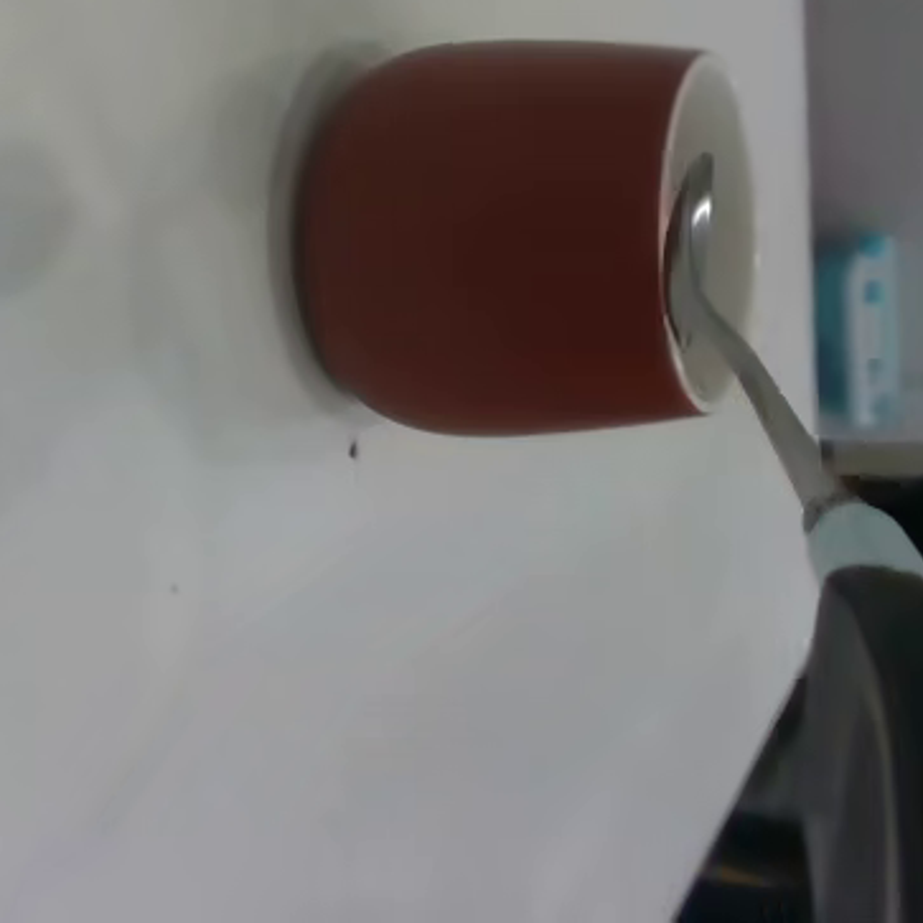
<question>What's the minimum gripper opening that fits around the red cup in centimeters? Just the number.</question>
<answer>11.2</answer>
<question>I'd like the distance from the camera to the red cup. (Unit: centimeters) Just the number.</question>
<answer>32.4</answer>
